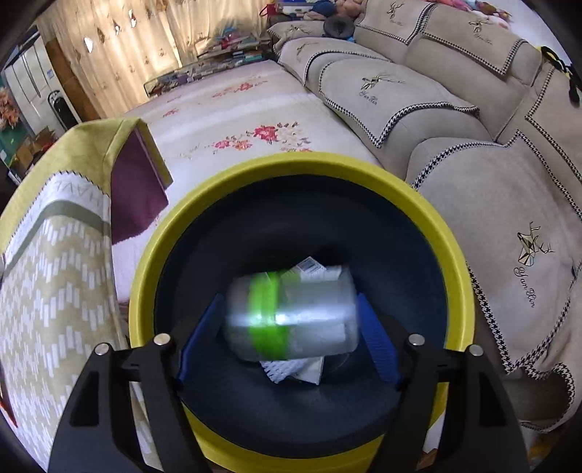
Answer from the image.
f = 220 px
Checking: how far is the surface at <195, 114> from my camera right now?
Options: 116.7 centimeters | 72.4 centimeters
116.7 centimeters
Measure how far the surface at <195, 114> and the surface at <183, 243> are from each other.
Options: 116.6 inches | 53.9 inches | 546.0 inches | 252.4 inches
53.9 inches
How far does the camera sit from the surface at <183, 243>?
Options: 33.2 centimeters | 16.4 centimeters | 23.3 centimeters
16.4 centimeters
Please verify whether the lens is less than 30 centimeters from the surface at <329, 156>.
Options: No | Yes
Yes
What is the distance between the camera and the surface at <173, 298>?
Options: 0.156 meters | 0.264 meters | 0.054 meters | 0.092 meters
0.156 meters
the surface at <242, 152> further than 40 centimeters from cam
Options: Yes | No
Yes
